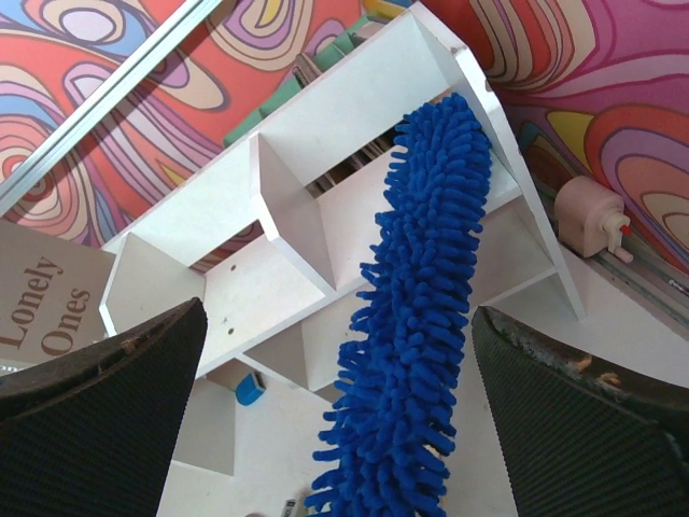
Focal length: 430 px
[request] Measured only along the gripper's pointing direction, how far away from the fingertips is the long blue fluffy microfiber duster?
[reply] 0.015 m.
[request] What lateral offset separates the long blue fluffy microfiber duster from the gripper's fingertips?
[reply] Right by 0.031 m.
